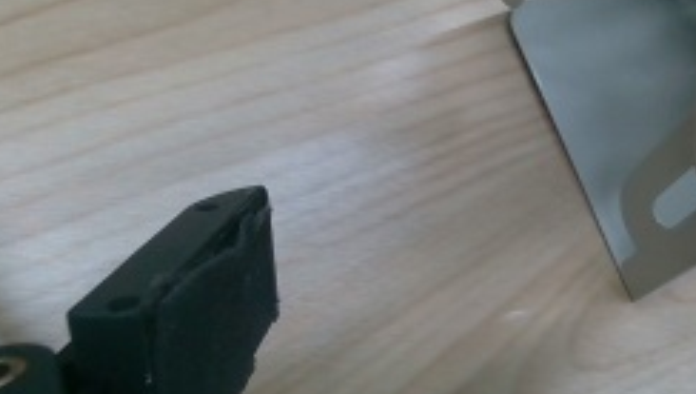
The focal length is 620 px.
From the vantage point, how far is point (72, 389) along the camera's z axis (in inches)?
2.65

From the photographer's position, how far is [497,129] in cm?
14.9

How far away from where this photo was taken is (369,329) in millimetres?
126

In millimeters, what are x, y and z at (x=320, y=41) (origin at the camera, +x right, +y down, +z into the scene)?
(-6, -38, 155)

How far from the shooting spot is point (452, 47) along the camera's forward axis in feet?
0.519

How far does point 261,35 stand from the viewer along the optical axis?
15.4 centimetres

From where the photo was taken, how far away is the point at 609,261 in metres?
0.136

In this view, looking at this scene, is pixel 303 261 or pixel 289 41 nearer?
pixel 303 261

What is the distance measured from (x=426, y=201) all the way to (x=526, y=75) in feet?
0.154

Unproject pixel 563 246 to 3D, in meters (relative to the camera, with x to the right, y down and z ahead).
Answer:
(0.049, 0.012, 0.137)

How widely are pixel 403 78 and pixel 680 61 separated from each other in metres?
0.082

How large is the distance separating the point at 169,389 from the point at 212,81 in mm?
93

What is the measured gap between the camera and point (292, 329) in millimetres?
125

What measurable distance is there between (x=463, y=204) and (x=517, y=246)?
0.051 ft

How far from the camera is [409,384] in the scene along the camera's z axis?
122 mm

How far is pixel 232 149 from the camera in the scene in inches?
5.52

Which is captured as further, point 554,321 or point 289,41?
point 289,41

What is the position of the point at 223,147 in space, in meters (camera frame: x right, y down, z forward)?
(-0.026, -0.011, 0.140)

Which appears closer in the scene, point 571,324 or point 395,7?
point 571,324

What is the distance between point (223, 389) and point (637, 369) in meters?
0.091

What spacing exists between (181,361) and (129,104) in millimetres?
86
